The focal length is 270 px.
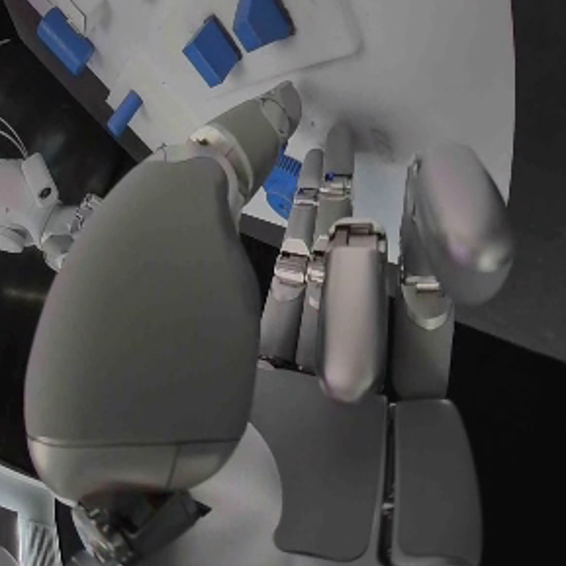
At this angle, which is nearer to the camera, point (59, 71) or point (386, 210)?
point (386, 210)

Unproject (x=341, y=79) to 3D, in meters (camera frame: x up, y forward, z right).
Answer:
(0.071, 0.102, 0.028)

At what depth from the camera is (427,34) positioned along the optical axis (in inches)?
2.62

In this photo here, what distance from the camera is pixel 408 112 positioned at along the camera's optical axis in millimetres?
98

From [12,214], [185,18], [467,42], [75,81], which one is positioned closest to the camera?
[467,42]

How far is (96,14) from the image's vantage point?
0.401ft

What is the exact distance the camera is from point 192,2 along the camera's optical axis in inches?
3.49

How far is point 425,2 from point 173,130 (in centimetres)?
24.2

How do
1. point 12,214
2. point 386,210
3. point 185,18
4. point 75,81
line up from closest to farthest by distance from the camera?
point 185,18 → point 386,210 → point 12,214 → point 75,81

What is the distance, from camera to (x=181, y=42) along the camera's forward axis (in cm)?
11.6

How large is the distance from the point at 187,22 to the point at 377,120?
10.5 centimetres

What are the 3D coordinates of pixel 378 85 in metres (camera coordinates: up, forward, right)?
(0.064, 0.095, 0.043)

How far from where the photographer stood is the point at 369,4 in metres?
0.068

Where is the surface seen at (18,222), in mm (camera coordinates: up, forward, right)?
(47, 245, -362)

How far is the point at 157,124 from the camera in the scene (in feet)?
0.765

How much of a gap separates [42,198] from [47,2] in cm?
21.1

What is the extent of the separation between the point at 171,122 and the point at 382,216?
203 millimetres

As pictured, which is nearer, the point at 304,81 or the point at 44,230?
the point at 304,81

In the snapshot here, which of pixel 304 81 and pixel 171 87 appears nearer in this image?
pixel 304 81

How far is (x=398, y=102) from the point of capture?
0.097m

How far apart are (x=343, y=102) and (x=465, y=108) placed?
56 mm

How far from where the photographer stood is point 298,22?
0.080 m
